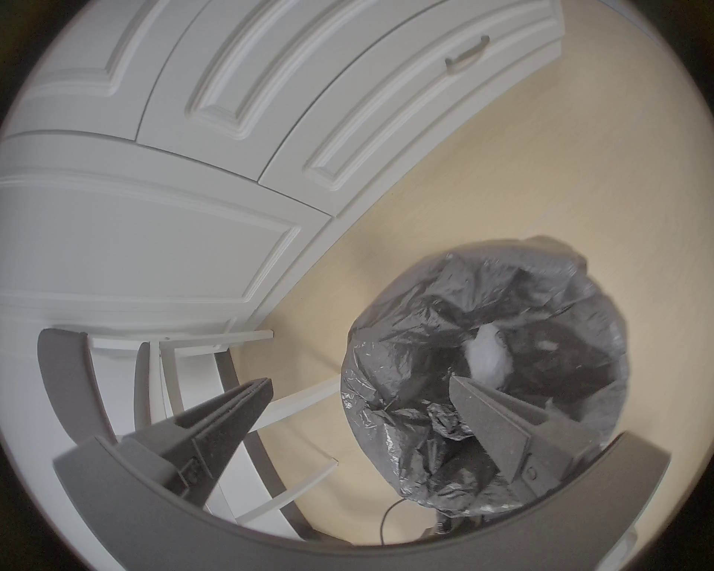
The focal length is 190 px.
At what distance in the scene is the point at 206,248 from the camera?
0.982 ft

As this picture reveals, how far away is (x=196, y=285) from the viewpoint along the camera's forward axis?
359mm

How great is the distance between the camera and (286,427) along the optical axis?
61.9cm

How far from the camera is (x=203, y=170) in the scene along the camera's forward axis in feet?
0.627

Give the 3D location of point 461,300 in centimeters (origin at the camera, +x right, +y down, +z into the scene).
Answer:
(7.2, 1.0, 12.3)

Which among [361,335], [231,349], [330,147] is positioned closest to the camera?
[361,335]

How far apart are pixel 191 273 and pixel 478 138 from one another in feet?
2.167

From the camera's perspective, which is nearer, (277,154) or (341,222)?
(277,154)

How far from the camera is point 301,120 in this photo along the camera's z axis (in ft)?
0.664

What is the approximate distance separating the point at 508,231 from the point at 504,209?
0.042 meters

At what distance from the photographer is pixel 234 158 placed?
8.01 inches

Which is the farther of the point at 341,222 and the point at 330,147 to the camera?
the point at 341,222

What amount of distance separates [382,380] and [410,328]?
55mm

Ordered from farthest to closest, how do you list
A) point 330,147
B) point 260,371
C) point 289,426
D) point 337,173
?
point 260,371
point 289,426
point 337,173
point 330,147

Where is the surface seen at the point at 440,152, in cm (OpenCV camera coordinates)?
(18.1, -29.0, 34.6)

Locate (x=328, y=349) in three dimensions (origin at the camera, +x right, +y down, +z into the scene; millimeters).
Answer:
(-79, 175, 509)

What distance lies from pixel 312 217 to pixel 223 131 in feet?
0.755

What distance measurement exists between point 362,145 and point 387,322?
294 millimetres

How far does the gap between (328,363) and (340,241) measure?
0.333 m

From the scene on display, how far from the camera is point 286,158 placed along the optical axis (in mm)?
244

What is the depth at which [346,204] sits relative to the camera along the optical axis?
38.4 centimetres

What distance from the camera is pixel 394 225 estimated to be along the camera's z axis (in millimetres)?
411

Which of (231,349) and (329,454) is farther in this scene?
(231,349)
